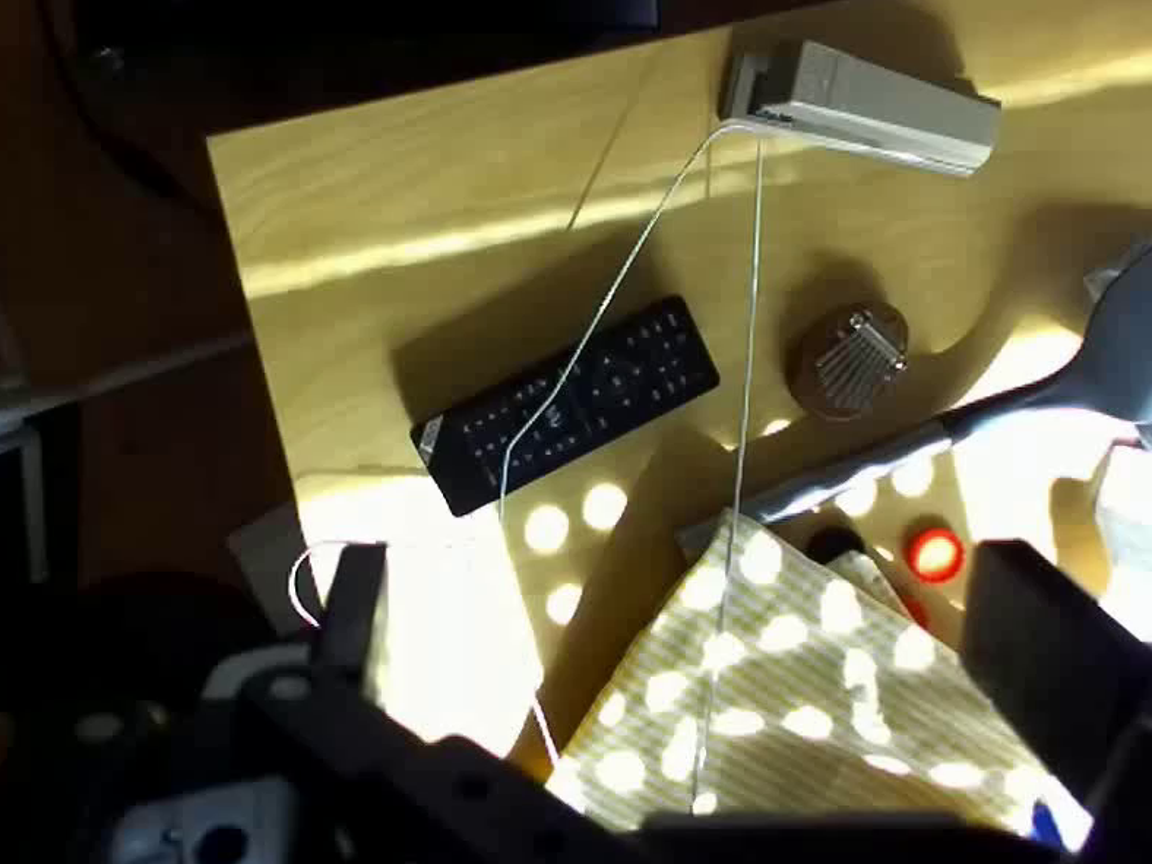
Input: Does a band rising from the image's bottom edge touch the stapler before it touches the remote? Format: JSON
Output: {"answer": "no"}
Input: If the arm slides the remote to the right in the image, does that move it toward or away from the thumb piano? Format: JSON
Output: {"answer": "toward"}
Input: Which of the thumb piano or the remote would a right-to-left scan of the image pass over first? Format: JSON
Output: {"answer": "the thumb piano"}
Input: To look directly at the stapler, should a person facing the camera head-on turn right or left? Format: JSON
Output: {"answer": "left"}
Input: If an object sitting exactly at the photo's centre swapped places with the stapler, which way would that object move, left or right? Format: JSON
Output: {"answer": "right"}
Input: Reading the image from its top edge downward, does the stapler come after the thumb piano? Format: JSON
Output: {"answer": "no"}
